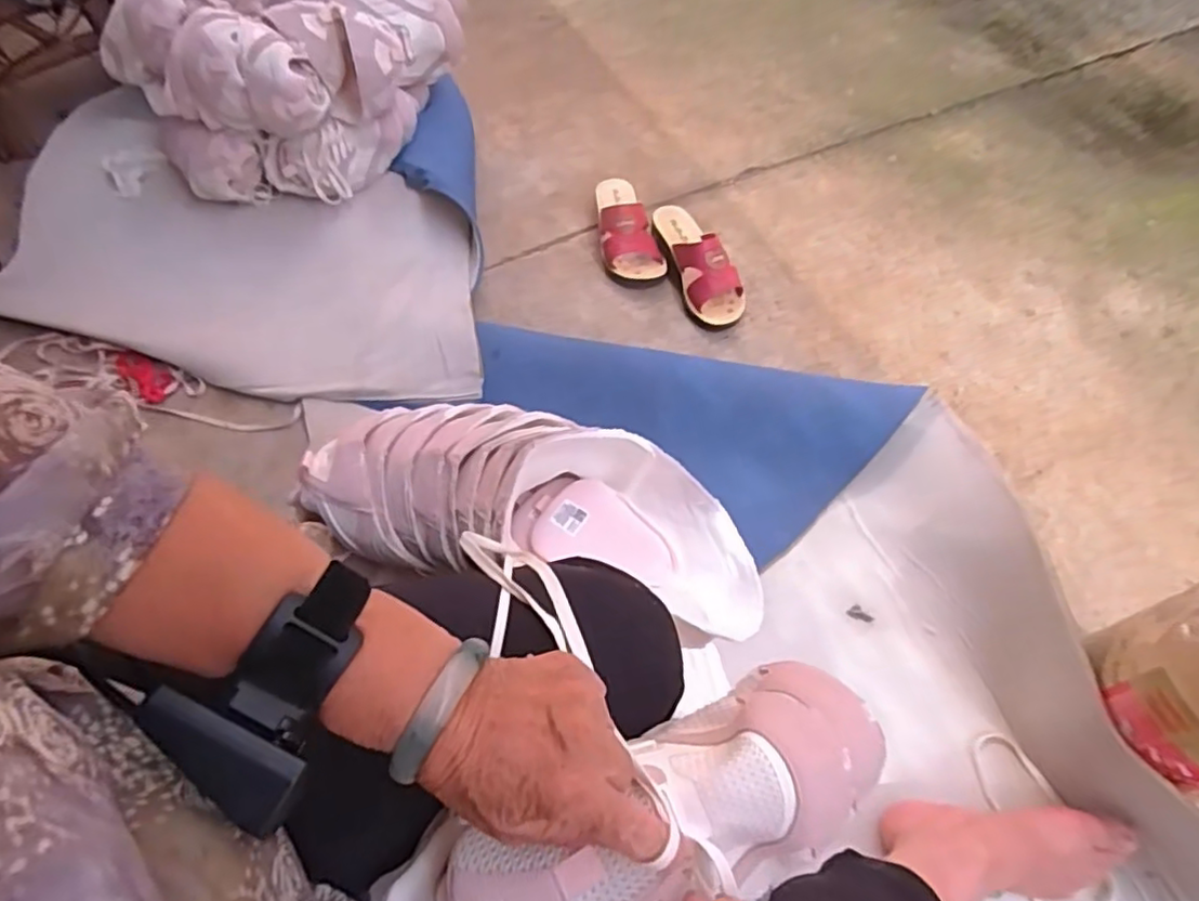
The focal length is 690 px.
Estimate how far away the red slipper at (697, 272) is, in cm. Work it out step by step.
Opposite edges: (677, 205), (725, 327)
Real size across the view: about 19.5 cm
Apparent size = sqrt((725 - 677)^2 + (327 - 205)^2) = 131 px
Depth = focal length * real size / apparent size = 690 * 19.5 / 131 = 102.7 cm
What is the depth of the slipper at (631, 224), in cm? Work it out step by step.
Opposite edges: (601, 180), (642, 283)
Real size across the view: about 17.5 cm
Apparent size = sqrt((642 - 601)^2 + (283 - 180)^2) = 111 px
Depth = focal length * real size / apparent size = 690 * 17.5 / 111 = 108.8 cm
